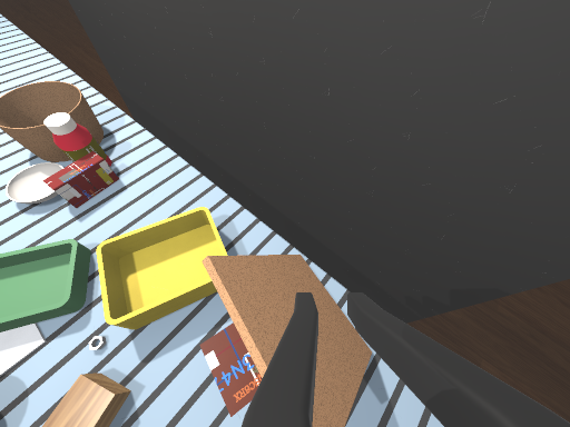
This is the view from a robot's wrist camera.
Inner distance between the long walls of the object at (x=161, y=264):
9cm
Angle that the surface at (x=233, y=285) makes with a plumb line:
38 degrees
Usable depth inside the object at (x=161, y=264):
4cm
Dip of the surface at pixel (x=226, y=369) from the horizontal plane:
0 degrees
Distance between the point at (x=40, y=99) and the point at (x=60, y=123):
16cm
